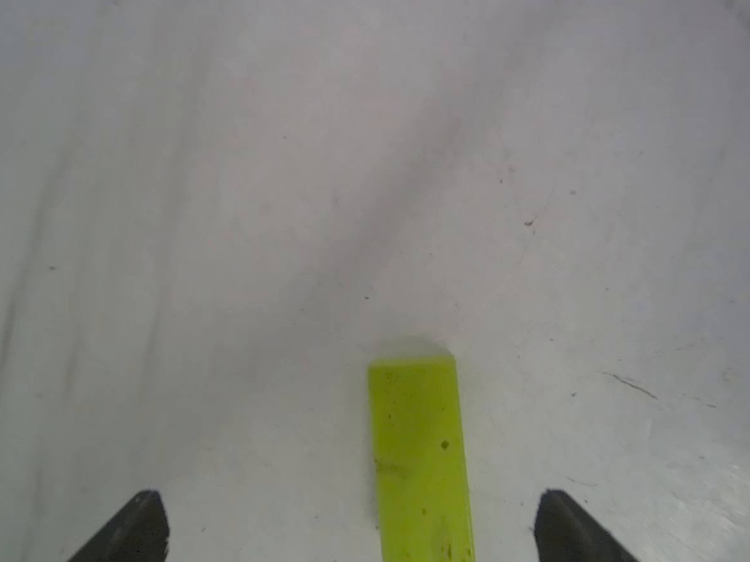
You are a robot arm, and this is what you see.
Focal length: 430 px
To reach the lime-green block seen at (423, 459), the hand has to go right.
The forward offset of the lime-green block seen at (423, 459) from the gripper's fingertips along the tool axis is 32 millimetres.
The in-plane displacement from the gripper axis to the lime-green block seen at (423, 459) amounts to 26 millimetres right and 23 millimetres down.
